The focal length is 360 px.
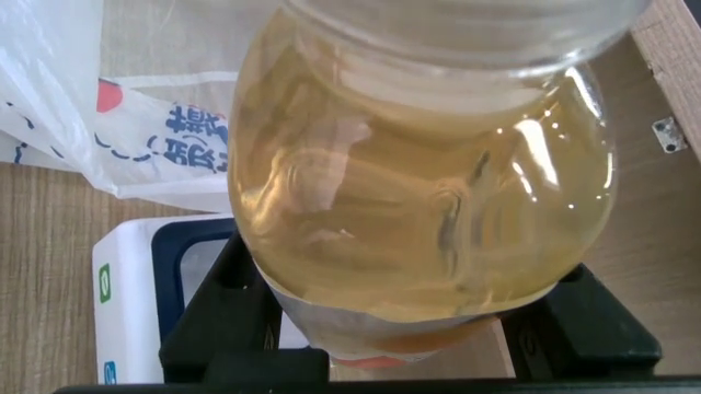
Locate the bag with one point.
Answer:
(99, 89)

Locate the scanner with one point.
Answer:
(138, 296)

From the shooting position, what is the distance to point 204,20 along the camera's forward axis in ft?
0.926

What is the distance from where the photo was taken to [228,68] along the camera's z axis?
295mm

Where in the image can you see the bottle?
(416, 187)
